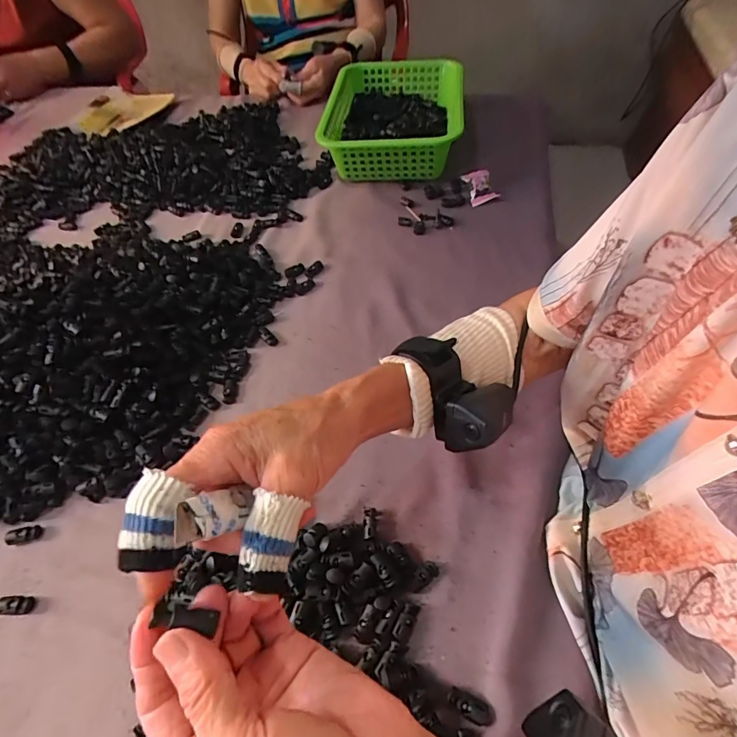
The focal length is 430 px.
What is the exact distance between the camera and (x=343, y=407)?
247mm

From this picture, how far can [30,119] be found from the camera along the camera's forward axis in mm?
862

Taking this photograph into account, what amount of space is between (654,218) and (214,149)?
76.4 cm

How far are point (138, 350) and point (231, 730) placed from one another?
1.306 ft

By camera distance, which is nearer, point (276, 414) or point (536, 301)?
point (276, 414)

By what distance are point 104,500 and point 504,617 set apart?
0.38 meters

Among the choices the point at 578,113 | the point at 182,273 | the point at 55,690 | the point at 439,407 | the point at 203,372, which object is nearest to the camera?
the point at 439,407

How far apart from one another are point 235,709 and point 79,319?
43.0 cm

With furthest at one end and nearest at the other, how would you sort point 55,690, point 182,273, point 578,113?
1. point 578,113
2. point 182,273
3. point 55,690

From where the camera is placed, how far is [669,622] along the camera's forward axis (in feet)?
0.80

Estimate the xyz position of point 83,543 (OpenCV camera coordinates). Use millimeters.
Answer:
(-262, 162, 392)

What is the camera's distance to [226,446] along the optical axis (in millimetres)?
207

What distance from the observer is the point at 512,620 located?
0.33 meters

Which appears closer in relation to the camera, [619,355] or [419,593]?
[619,355]

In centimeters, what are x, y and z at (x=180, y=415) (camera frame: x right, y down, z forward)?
(-19.8, 5.0, 44.9)

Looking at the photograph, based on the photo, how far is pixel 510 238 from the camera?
0.60 meters

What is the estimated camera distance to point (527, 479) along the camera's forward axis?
0.39 meters

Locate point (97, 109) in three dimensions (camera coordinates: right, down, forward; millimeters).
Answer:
(-541, -517, 849)

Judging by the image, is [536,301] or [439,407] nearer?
[439,407]

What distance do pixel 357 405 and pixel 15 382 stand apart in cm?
39.1

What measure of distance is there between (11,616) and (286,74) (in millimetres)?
959

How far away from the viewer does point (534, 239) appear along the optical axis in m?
0.59

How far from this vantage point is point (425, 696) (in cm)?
30.5
